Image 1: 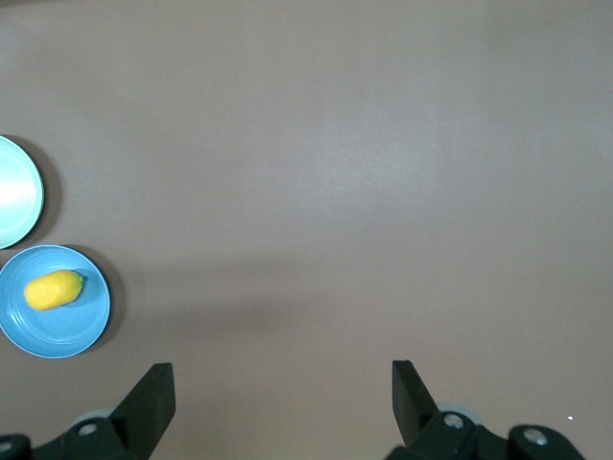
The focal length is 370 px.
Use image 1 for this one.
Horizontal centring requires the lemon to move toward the right.
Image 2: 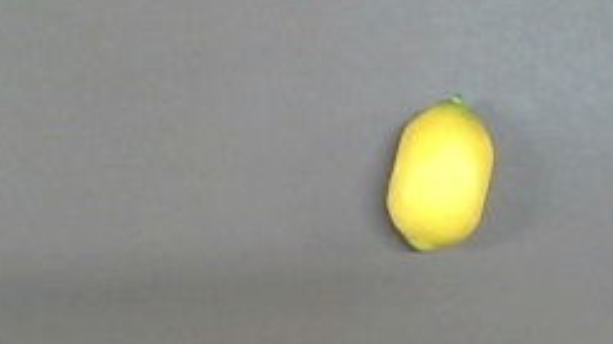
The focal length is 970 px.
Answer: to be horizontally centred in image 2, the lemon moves left.
